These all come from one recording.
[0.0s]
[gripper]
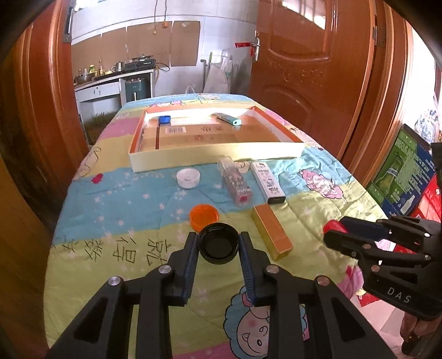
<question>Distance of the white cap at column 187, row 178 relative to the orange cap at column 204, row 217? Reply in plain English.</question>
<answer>The orange cap at column 204, row 217 and the white cap at column 187, row 178 sit about 6.3 cm from each other.</answer>
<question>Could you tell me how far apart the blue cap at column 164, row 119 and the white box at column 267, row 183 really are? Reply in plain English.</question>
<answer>A straight line from the blue cap at column 164, row 119 to the white box at column 267, row 183 would be 28.1 cm long.</answer>
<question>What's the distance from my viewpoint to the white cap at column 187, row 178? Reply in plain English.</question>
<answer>The distance between the lens and the white cap at column 187, row 178 is 21.5 cm.</answer>
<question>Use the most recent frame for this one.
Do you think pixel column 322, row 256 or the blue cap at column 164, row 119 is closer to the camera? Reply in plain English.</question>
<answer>Out of pixel column 322, row 256 and the blue cap at column 164, row 119, closest to the camera is pixel column 322, row 256.</answer>
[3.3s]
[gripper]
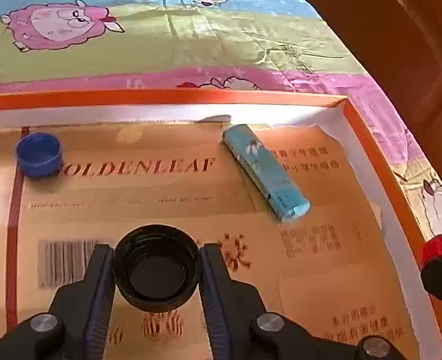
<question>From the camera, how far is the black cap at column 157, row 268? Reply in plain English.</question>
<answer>The camera is separated from the black cap at column 157, row 268 by 11.6 cm.</answer>
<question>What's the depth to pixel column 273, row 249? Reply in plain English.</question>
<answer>Pixel column 273, row 249 appears at a camera distance of 22.0 cm.</answer>
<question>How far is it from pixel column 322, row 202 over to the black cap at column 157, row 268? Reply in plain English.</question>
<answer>Going straight from pixel column 322, row 202 to the black cap at column 157, row 268 covers 16.9 cm.</answer>
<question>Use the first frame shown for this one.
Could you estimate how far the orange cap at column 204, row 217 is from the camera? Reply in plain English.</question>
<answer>Relative to the camera, the orange cap at column 204, row 217 sits at a depth of 17.7 cm.</answer>
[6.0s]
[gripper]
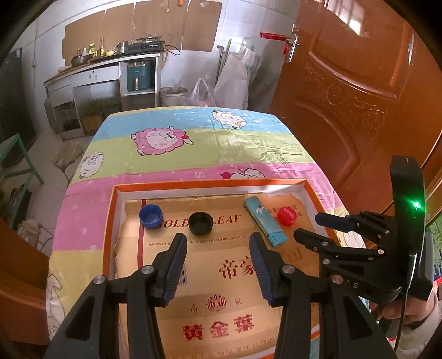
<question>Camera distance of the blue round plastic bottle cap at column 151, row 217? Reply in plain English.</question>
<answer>Relative to the camera, the blue round plastic bottle cap at column 151, row 217 sits at a depth of 20.1 cm.</answer>
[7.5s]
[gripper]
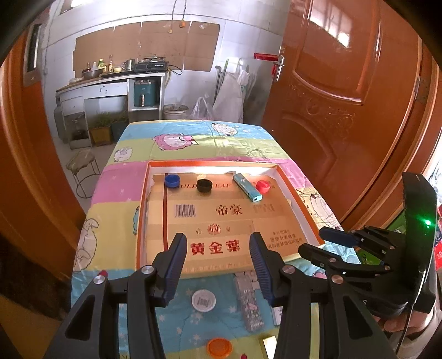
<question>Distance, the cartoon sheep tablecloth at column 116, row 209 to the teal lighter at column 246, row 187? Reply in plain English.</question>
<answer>As the crow flies, the cartoon sheep tablecloth at column 116, row 209 to the teal lighter at column 246, row 187 is 25.7 cm.</answer>
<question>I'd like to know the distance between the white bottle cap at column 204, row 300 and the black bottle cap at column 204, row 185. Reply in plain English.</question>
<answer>Going straight from the white bottle cap at column 204, row 300 to the black bottle cap at column 204, row 185 covers 21.6 cm.</answer>
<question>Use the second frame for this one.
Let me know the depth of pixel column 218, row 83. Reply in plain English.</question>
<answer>Relative to the camera, pixel column 218, row 83 sits at a depth of 31.4 cm.</answer>
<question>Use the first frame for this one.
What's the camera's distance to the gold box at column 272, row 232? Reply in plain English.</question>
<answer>In camera coordinates, the gold box at column 272, row 232 has a depth of 15.9 cm.</answer>
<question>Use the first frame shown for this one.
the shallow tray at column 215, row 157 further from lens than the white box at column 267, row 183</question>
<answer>Yep</answer>
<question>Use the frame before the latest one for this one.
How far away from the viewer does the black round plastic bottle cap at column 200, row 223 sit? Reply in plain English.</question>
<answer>The z-distance from the camera to the black round plastic bottle cap at column 200, row 223 is 20.8 cm.</answer>
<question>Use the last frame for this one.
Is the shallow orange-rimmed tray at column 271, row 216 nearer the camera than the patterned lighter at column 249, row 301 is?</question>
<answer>Nope</answer>
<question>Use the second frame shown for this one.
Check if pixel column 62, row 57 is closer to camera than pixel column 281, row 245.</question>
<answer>Nope</answer>
